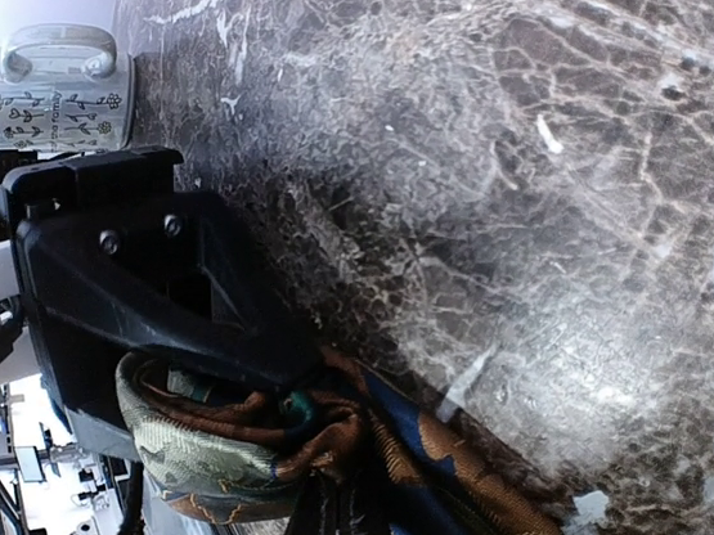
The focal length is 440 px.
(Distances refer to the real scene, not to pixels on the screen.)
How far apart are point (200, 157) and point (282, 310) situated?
4.11 inches

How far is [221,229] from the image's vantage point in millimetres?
123

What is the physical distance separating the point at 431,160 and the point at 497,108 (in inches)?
0.65

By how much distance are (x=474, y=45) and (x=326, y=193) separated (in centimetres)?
5.1

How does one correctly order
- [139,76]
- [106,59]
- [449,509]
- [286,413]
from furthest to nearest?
[139,76], [106,59], [286,413], [449,509]

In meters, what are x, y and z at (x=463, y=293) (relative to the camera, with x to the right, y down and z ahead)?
(0.018, 0.005, 0.075)

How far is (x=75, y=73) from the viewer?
0.26 metres

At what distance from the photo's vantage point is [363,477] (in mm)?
82

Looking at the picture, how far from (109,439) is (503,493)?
0.11 m

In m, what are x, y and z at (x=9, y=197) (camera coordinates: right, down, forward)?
(-0.101, -0.020, 0.099)

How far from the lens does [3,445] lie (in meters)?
2.56

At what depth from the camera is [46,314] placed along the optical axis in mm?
105

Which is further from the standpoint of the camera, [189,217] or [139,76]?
[139,76]

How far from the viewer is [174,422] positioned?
0.265 feet

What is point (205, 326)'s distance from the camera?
0.302 ft

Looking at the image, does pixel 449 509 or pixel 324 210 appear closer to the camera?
pixel 449 509

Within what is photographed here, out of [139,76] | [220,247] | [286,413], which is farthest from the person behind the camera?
[139,76]

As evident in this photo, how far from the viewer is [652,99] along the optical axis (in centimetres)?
4.6

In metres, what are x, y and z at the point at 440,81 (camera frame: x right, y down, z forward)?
(0.015, -0.033, 0.074)

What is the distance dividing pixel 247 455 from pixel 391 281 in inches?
1.76

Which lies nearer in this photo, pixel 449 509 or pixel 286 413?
pixel 449 509

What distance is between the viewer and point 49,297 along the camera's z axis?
0.09 m

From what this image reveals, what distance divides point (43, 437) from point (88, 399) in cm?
346.5
